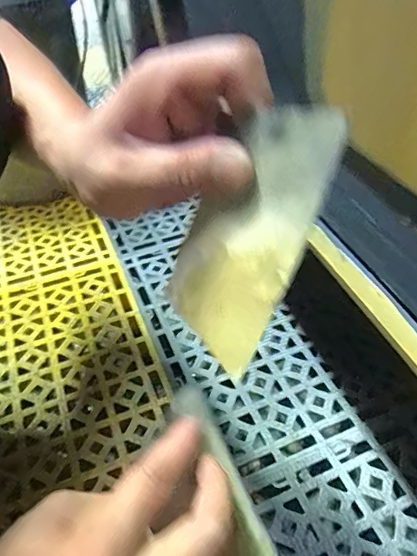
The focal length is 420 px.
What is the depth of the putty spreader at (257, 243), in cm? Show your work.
Opposite edges: (335, 107), (212, 355)
True size: about 13.3 cm
Size in the image = sqrt((335 - 212)^2 + (355 - 107)^2) = 277 px
Distance from the camera = focal length * true size / size in the image = 420 * 13.3 / 277 = 20.2 cm
